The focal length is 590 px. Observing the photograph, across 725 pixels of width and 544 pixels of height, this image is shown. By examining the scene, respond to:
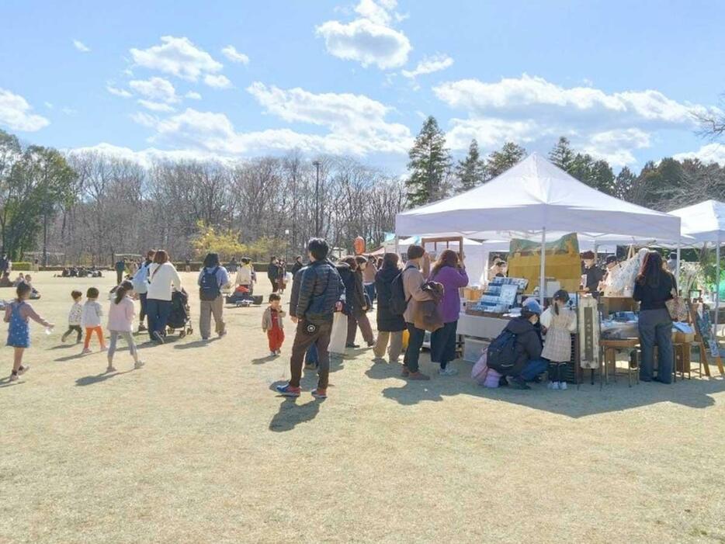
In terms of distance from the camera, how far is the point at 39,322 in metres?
7.06

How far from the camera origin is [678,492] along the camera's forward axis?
3861mm

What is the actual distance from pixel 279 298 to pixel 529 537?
242 inches

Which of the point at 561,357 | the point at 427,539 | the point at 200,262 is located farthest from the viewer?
the point at 200,262

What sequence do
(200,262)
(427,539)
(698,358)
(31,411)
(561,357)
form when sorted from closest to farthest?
(427,539) < (31,411) < (561,357) < (698,358) < (200,262)

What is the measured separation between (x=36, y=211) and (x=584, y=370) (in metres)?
58.0

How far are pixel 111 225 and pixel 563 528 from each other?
66.0 meters

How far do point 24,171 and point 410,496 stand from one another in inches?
2350

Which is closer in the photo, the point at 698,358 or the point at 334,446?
the point at 334,446

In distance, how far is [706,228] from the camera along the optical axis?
10312 mm

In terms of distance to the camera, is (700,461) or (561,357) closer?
(700,461)

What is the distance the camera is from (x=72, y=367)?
7.93 meters

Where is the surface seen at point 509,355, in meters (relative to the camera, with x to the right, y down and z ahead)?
(1.72, 0.97, 6.94)

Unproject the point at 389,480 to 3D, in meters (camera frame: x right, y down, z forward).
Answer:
(0.18, 1.39, 3.97)

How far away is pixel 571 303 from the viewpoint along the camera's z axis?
24.6 ft

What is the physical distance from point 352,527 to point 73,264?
60188 mm

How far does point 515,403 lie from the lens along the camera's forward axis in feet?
20.7

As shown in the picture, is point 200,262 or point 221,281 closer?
point 221,281

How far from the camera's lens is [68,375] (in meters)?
7.39

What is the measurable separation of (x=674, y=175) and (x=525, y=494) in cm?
5545

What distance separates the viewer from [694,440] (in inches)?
198

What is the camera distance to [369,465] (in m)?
4.25

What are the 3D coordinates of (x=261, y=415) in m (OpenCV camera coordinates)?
(-0.95, 1.35, 5.57)
